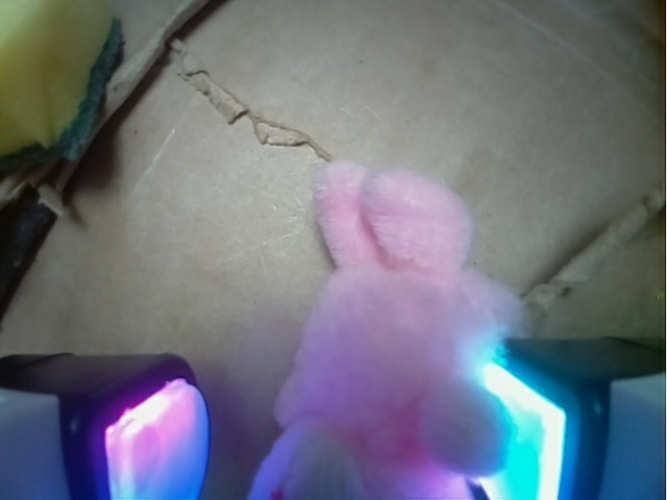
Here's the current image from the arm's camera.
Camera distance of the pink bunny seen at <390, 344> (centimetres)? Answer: About 7.0 centimetres.
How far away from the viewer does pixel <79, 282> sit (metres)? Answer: About 0.085 metres.
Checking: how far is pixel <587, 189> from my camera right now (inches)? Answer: About 3.1 inches.
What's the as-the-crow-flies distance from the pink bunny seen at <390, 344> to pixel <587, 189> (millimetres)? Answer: About 62 millimetres.
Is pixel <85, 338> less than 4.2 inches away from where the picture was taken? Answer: Yes.
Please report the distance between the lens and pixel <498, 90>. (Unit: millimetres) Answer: About 81 millimetres.
